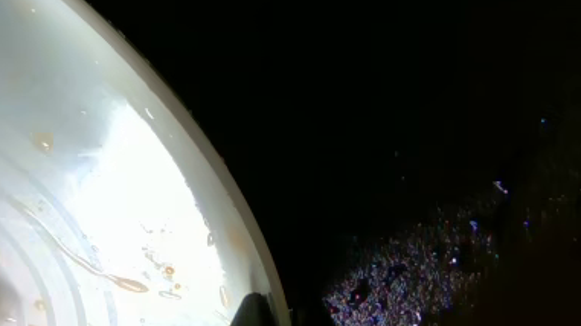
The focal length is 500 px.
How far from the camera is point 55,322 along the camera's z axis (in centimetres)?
10.3

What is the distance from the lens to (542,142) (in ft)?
0.27

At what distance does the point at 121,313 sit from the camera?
10.0cm

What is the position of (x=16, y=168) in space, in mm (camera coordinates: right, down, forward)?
(-50, 1, 87)

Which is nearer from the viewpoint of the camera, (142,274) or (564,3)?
(564,3)

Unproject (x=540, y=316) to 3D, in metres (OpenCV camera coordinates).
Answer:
(0.047, 0.029, 0.096)

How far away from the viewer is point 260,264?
0.289 feet

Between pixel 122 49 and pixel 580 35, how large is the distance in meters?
0.07

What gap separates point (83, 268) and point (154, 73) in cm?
4.4

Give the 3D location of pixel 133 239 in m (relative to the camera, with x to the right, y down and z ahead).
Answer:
(-0.029, 0.014, 0.091)

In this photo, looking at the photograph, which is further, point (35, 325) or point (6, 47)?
point (35, 325)

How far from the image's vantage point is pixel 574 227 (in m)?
0.09

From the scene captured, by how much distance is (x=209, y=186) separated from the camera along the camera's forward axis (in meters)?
0.08

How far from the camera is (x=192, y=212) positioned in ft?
0.29

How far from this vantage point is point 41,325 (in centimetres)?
10.4

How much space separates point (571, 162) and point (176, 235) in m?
0.07

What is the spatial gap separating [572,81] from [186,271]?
0.07m

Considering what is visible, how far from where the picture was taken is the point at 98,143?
0.273ft

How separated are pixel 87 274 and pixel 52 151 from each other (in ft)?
0.09

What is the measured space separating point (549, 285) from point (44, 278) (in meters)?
0.10
